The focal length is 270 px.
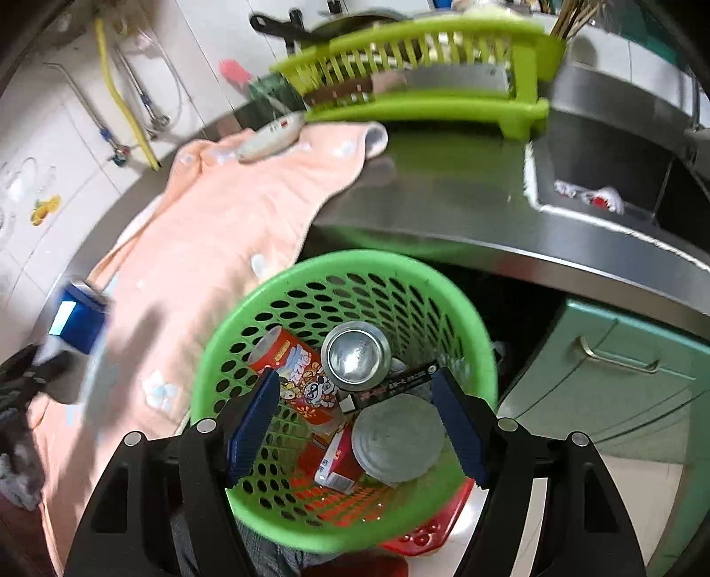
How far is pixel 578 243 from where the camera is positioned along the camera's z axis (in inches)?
6.59

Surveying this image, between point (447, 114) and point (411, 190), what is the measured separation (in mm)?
156

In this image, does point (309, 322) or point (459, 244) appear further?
point (309, 322)

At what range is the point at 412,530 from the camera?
12.3 centimetres

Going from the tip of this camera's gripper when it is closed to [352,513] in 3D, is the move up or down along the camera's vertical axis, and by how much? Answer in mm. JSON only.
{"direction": "down", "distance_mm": 151}

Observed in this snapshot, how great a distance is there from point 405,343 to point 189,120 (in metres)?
0.83

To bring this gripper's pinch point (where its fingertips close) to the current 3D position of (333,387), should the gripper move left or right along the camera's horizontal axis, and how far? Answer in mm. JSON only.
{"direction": "left", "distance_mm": 24}

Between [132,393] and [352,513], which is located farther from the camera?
[132,393]

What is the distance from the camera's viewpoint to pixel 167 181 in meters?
0.56

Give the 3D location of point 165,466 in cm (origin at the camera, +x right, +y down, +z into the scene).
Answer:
(-5.6, 4.9, 5.6)

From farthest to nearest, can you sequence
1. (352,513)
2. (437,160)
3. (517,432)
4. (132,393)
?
1. (437,160)
2. (132,393)
3. (352,513)
4. (517,432)

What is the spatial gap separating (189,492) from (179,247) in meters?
0.41

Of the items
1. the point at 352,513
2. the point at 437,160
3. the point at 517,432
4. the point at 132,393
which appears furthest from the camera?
the point at 437,160

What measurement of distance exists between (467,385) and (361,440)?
136 millimetres

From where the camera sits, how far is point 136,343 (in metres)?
0.26

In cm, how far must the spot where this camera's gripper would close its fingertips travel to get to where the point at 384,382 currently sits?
14.5

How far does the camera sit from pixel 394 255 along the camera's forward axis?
25.5 cm

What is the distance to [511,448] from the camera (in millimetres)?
62

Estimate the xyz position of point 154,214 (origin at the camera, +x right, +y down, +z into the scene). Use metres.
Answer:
(-0.479, -0.209, 0.502)

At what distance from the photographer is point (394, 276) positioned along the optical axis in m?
0.26

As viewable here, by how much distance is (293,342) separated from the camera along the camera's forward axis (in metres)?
0.28

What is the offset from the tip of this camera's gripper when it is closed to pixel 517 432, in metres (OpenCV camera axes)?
(0.051, 0.005, -0.061)

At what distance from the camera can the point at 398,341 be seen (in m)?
0.35

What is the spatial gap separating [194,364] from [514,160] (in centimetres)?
42.9

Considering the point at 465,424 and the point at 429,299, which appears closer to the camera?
the point at 465,424

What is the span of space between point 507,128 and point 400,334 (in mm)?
321

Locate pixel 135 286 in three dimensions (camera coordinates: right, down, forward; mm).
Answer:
(-367, -25, 348)
